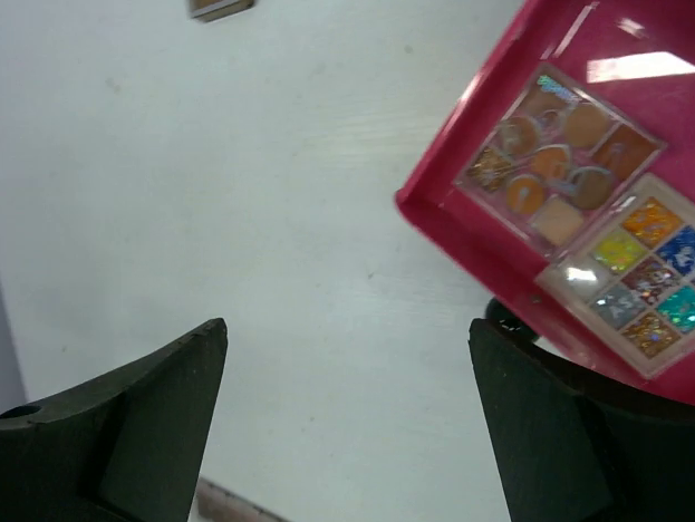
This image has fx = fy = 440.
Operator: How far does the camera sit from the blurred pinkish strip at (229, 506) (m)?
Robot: Looks like 0.413 m.
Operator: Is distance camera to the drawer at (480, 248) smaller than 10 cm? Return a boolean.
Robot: False
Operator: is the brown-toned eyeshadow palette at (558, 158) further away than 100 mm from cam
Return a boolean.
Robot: True
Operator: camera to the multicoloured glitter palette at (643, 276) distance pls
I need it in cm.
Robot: Around 20.0 cm.
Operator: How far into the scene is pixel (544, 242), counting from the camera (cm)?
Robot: About 22.1 cm.
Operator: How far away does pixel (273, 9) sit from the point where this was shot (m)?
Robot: The depth is 0.282 m.
